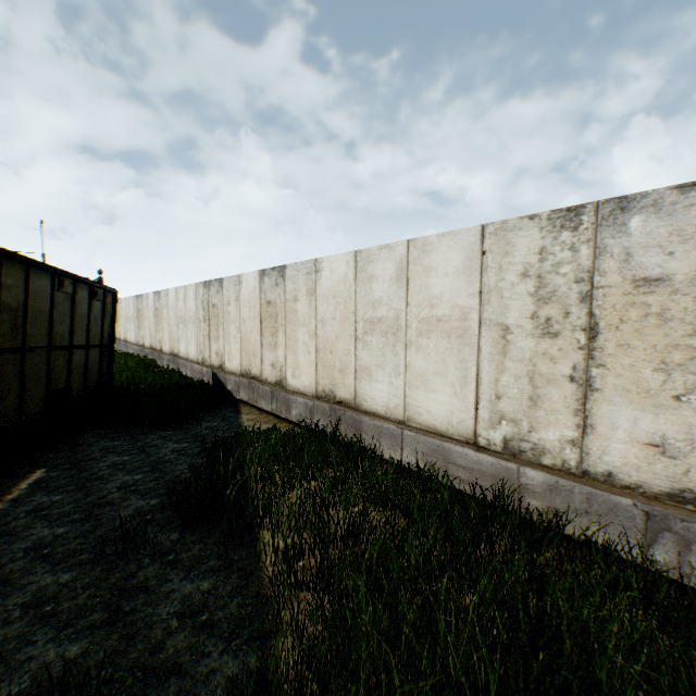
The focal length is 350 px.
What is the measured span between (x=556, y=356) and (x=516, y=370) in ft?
1.59

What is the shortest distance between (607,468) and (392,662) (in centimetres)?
290

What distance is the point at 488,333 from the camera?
452cm

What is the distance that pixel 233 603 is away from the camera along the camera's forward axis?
316 centimetres

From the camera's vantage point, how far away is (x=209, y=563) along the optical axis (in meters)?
3.66

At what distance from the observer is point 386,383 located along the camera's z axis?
5.91 metres

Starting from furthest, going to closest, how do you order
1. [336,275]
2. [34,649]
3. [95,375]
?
1. [95,375]
2. [336,275]
3. [34,649]

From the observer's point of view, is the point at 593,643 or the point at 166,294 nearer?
the point at 593,643

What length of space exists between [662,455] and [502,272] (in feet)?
8.06

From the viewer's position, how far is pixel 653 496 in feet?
11.1

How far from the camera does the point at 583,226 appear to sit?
3.69 meters

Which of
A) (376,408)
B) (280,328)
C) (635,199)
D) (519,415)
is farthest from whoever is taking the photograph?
(280,328)

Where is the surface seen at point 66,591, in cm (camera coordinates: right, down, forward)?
(-266, 230, 329)

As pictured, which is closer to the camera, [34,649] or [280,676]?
[280,676]

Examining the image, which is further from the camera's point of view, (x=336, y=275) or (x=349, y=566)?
(x=336, y=275)

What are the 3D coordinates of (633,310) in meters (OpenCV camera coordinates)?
(2.80, -0.37, 3.41)

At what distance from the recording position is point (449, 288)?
4.91 m

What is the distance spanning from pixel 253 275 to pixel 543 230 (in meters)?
7.14

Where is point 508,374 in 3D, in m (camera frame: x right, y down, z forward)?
(2.01, 0.33, 4.36)

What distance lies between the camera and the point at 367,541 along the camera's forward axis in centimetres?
353

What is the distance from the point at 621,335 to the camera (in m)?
3.49

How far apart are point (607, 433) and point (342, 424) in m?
4.29

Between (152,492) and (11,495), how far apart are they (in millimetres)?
1977
